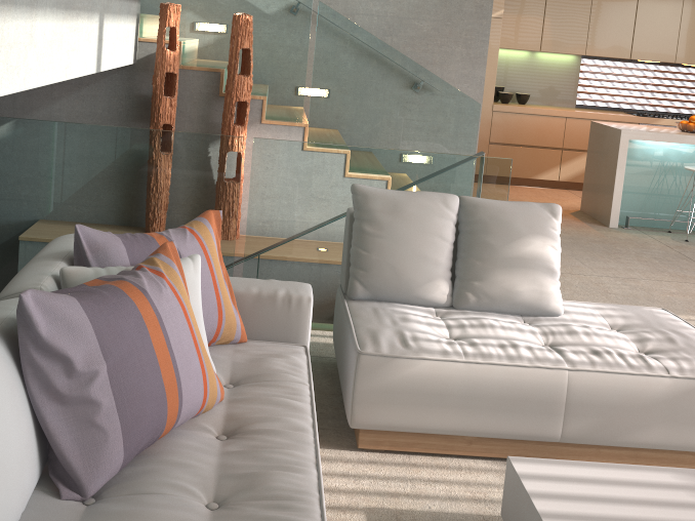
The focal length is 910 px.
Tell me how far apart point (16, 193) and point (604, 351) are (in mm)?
2879

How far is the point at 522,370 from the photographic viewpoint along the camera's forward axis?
344 cm

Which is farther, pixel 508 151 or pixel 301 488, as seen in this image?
pixel 508 151

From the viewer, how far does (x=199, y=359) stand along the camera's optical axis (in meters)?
2.60

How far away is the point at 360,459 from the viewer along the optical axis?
3.45 metres

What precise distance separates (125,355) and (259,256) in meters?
2.39

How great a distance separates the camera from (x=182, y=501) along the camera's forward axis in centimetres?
226

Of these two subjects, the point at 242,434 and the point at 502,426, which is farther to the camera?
the point at 502,426

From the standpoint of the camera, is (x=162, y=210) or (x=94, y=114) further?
(x=94, y=114)

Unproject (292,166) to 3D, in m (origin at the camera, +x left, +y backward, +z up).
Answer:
(0.28, -4.58, 0.47)

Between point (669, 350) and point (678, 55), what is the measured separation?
7531 mm

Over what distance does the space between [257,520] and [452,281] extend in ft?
7.03

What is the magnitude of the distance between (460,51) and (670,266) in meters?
2.50

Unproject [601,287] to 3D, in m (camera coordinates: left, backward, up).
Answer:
(-1.70, -6.25, -0.17)

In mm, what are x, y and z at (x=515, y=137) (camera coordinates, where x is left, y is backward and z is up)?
(-1888, -10205, 1379)

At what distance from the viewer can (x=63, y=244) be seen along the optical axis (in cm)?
300

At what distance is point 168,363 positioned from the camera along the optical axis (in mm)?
2444

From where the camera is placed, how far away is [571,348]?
3.67 meters

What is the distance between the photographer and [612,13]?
10160 mm

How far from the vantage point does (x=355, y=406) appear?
3.42 m

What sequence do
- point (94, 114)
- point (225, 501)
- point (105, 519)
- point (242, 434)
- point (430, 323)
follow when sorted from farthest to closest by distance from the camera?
1. point (94, 114)
2. point (430, 323)
3. point (242, 434)
4. point (225, 501)
5. point (105, 519)

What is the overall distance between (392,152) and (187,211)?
3.57ft

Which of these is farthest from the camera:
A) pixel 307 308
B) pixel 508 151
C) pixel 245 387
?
pixel 508 151
